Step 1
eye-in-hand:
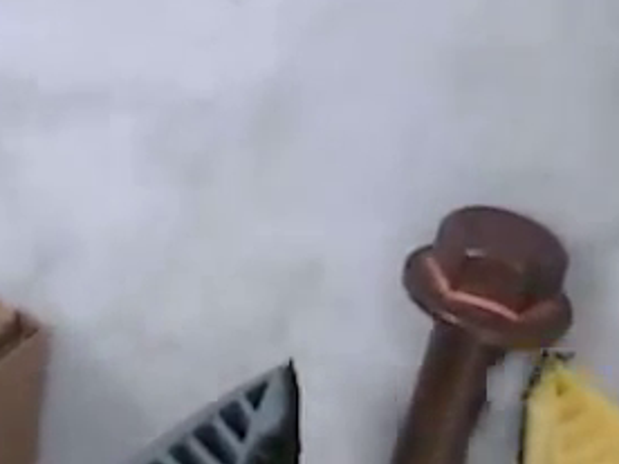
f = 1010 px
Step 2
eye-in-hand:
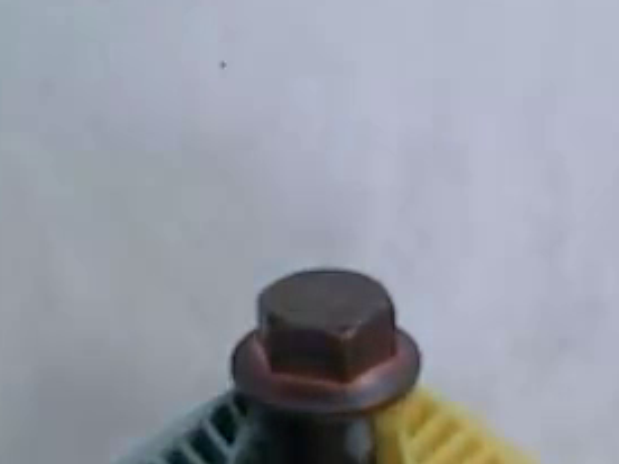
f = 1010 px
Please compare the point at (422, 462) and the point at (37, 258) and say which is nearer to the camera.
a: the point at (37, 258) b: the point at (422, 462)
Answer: b: the point at (422, 462)
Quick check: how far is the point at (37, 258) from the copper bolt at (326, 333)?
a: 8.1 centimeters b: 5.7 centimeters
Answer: a: 8.1 centimeters
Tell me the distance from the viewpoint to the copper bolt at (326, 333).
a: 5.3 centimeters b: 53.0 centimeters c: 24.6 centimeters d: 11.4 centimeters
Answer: d: 11.4 centimeters
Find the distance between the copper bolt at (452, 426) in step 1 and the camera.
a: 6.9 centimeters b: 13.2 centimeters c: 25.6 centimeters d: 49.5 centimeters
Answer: b: 13.2 centimeters
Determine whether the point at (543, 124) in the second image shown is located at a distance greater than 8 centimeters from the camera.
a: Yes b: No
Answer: a: Yes
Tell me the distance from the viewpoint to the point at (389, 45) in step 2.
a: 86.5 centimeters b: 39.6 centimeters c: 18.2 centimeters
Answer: c: 18.2 centimeters
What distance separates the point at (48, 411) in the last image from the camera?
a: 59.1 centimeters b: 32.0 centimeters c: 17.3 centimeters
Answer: c: 17.3 centimeters
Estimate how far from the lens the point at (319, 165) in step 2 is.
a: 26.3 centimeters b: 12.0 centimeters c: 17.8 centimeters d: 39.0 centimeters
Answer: c: 17.8 centimeters
